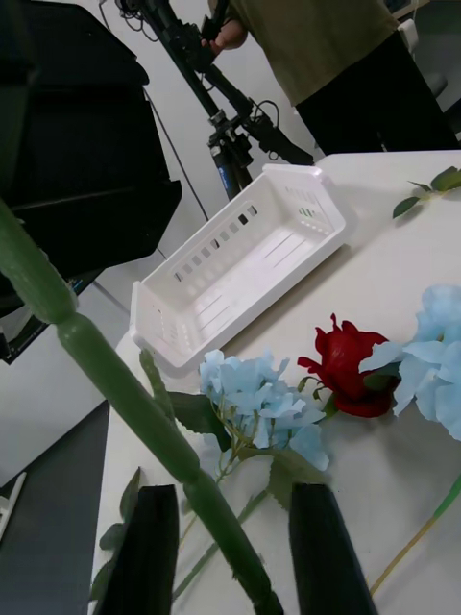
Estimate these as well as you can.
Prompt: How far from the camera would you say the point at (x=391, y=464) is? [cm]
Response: 29.4 cm, roughly.

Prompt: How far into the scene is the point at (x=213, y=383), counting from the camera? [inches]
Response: Estimated at 15.6 in.

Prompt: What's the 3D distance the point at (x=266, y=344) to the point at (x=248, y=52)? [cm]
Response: About 201.1 cm apart.

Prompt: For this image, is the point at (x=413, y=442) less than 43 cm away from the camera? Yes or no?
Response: Yes

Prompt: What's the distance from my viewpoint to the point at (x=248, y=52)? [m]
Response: Roughly 1.968 m.

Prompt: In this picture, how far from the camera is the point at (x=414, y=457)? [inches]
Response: 11.3 in.

